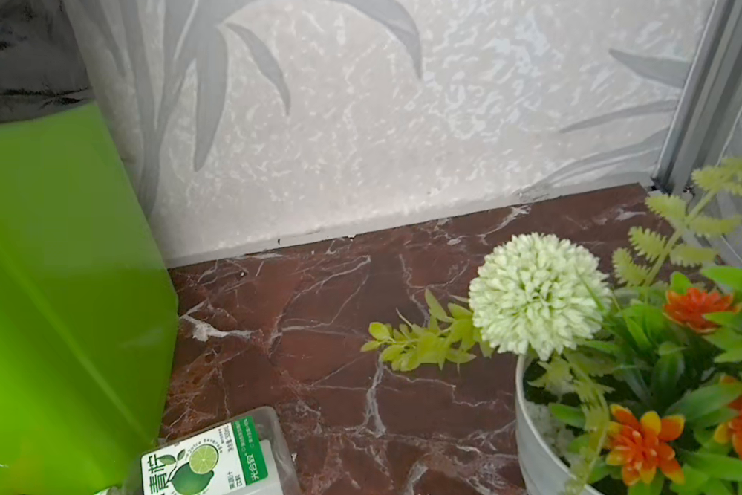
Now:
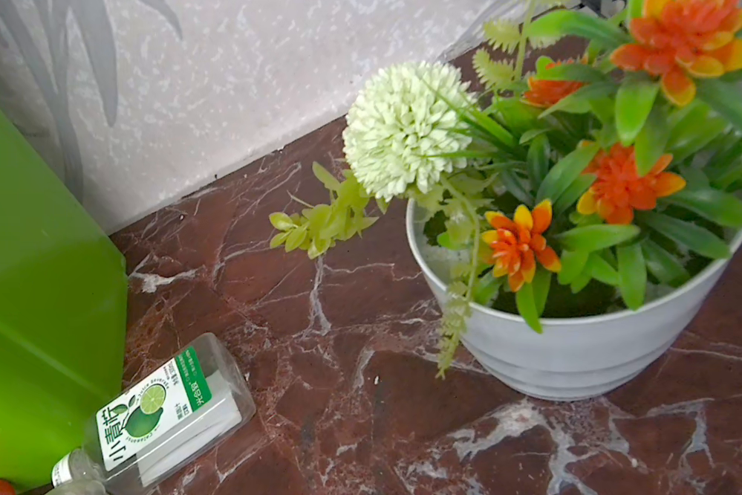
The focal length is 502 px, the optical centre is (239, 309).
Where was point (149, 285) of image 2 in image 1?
[201, 332]
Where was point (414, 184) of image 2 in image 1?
[537, 350]
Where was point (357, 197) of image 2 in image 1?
[469, 338]
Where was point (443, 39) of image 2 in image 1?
[521, 179]
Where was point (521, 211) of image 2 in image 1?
[651, 416]
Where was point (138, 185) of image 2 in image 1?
[202, 228]
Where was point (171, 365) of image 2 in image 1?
[227, 429]
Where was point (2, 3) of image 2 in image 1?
[133, 38]
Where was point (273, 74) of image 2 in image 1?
[361, 167]
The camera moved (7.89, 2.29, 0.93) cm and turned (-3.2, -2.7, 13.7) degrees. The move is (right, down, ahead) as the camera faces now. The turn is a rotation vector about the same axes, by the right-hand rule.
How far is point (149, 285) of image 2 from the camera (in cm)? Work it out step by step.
Match in image 1: (201, 332)
Lens distortion: small
Corrected for the turn = (201, 332) rotated by (3.2, 2.7, -13.7) degrees = (228, 310)
Parallax in x = 228 − 149 = 79 px
Pixels from centre = 228 − 239 = -11 px
Depth = (focal length × move right − pixels from centre × move ahead) / parallax = (502 × 7.89 − (-11) × 0.93) / 79 = (3960.78 − (-10.23)) / 79 = 3971.01 / 79 = 50.3 cm
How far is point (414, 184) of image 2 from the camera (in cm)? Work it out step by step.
Match in image 1: (537, 350)
Lens distortion: small, but non-square pixels can throw off triangulation
Depth ≈ 24.5 cm
